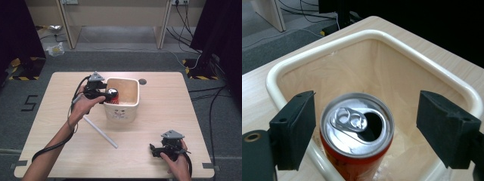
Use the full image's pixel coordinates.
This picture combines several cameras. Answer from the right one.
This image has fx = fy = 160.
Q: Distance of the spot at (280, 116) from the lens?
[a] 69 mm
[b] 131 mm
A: a
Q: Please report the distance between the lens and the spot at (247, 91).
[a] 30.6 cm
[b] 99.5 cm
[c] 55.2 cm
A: a
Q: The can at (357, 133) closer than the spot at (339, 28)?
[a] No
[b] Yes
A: b
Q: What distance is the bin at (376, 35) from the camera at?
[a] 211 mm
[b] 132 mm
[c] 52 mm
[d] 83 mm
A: a
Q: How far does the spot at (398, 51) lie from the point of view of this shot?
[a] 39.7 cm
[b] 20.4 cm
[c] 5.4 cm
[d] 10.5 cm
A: b
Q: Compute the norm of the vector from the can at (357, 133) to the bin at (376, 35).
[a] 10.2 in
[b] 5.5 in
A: b
